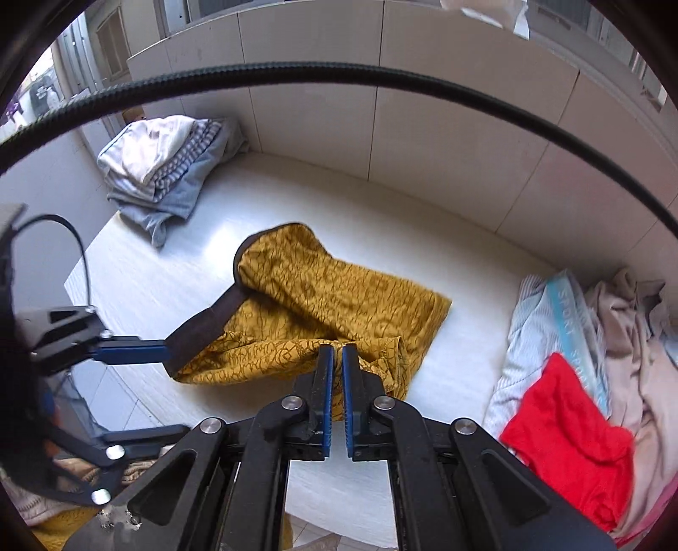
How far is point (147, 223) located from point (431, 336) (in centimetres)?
37.7

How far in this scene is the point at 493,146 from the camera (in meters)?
0.209

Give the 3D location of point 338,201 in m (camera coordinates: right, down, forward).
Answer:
(-0.001, -0.104, 0.322)

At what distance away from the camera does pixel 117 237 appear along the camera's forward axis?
0.306 meters

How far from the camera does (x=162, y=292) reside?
25.9 cm

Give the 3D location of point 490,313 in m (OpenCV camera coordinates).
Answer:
(0.163, 0.032, 0.246)

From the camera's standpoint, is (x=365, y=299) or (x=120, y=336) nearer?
(x=120, y=336)

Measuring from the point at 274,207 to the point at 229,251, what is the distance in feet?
0.266

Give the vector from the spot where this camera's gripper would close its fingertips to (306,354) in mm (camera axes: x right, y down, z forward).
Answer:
(-21, 7, 28)

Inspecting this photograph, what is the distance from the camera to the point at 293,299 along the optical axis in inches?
8.77

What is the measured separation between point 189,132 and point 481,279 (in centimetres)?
43.0

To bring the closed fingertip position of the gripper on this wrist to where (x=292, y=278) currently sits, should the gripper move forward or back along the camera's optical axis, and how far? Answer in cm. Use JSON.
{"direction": "forward", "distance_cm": 9.4}

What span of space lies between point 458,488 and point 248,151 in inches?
18.91

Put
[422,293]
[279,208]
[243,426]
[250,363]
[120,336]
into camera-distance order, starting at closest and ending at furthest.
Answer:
[243,426]
[120,336]
[250,363]
[422,293]
[279,208]

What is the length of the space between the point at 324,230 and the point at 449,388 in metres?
0.216

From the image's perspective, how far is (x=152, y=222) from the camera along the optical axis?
27.7 centimetres

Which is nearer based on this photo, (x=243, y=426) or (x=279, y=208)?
(x=243, y=426)

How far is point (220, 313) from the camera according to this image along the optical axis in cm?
23.4

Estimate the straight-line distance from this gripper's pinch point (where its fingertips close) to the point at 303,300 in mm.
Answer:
97

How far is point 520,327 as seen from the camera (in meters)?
0.224

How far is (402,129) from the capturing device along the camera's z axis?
250 mm

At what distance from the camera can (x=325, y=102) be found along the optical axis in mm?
261

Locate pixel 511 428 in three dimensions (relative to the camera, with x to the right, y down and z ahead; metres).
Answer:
(0.154, 0.130, 0.169)

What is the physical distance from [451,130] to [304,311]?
236 mm

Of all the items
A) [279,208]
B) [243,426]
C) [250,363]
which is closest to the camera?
[243,426]

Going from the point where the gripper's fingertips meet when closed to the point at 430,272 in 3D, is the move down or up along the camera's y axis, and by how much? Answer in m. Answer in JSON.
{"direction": "up", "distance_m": 0.048}

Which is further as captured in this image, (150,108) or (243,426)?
(150,108)
